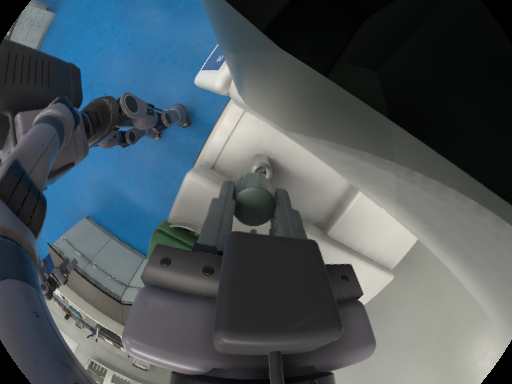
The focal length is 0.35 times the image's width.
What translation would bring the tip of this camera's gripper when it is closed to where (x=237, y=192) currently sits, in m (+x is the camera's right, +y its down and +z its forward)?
(-0.012, -0.005, -0.022)

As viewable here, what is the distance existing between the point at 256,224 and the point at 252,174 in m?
0.047

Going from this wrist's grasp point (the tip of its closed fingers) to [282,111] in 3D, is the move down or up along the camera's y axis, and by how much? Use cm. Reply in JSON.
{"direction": "up", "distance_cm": 3.0}

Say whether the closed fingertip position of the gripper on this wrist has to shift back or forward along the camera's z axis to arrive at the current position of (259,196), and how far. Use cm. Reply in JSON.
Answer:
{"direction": "back", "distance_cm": 2.3}

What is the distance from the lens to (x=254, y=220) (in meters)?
0.143

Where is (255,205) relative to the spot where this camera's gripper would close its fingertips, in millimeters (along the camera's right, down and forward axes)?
(2, 5, -20)

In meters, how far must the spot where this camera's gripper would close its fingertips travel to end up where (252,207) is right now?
0.021

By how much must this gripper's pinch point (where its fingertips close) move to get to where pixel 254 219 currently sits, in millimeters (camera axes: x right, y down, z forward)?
(1, 17, -15)

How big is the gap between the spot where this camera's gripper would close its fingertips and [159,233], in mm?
130

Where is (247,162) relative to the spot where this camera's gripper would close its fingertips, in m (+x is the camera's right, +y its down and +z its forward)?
(-0.010, -0.048, 0.099)

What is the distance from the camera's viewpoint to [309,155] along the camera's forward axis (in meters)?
0.256

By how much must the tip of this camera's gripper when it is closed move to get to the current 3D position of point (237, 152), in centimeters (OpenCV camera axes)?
(-2.4, -6.2, 9.3)

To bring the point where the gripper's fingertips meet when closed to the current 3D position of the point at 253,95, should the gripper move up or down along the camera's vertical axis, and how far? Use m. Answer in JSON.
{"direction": "up", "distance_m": 0.037}

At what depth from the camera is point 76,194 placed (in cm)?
151.6

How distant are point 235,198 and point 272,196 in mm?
28

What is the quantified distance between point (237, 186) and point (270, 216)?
0.129ft

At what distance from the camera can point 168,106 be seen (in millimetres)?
1272

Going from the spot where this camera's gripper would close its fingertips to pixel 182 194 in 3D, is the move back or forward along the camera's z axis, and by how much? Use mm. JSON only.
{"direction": "forward", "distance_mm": 56}

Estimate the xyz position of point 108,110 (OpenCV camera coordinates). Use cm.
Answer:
(-57.8, -31.9, 47.6)

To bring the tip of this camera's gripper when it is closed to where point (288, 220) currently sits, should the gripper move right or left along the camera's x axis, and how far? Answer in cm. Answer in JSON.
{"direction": "right", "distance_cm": 2.4}
